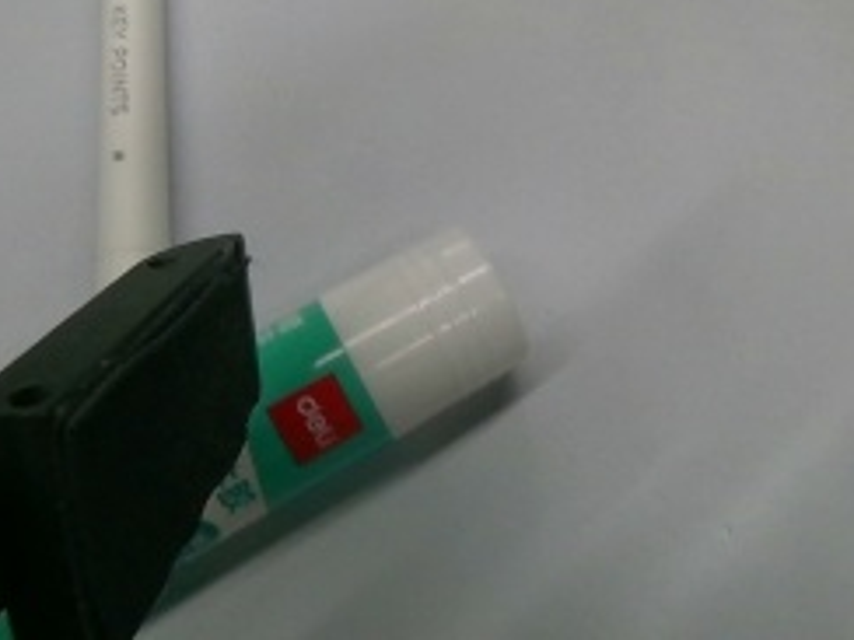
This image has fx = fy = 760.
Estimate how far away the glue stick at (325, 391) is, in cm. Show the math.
Physical span ≈ 2.4 cm
Edge pixels: (280, 319), (366, 456)
Span in pixels = √((366 − 280)² + (456 − 319)²) = 162 px
Depth = focal length × physical span / span in pixels = 760 × 2.4 / 162 = 11.3 cm
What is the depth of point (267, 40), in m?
0.171
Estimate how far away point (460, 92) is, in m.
0.165
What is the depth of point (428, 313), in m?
0.115
